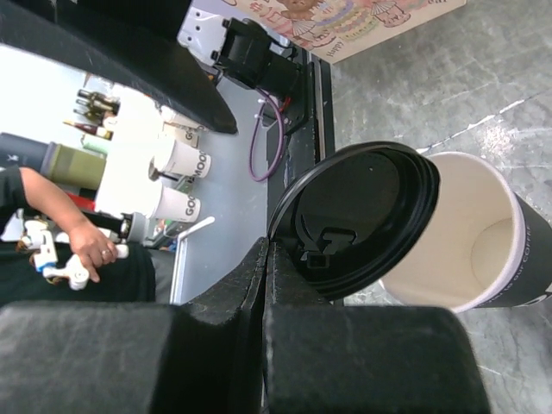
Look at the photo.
Wider than 110 mm? I mean the cup at 175,157. Yes or no?
Answer: No.
distance camera the cup at 175,157
(Unit: millimetres) Roughly is fine.
Answer: Around 801 mm.
What depth would a depth sensor at the camera report for the lid at 351,217? (Unit: millimetres) Roughly is fine.
Answer: Around 167 mm.
What's the span of the cup at 175,157 along its longest direction? (Unit: millimetres) Roughly is fine.
Answer: Around 135 mm.
